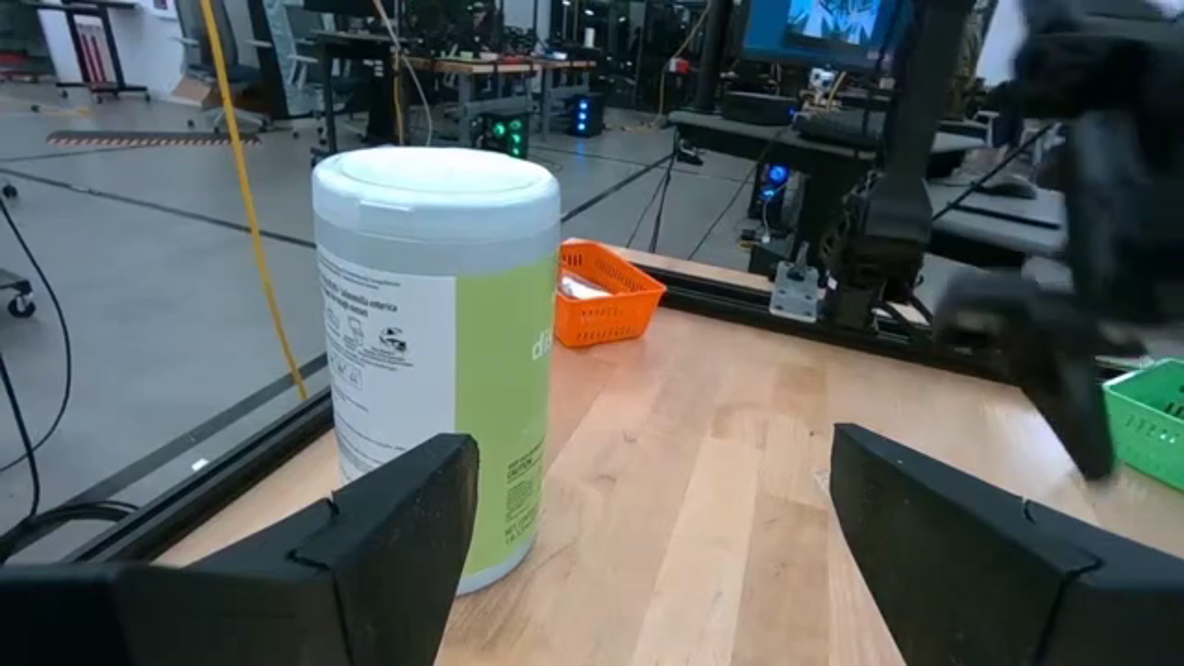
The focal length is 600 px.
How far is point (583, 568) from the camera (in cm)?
34.5
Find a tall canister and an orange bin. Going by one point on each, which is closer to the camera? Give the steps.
Tall canister: at (437, 215), depth ≈ 22.4 cm
Orange bin: at (611, 317), depth ≈ 57.9 cm
Depths: 22.4 < 57.9
Answer: tall canister
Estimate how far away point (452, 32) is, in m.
4.021
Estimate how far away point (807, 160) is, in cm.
106.8
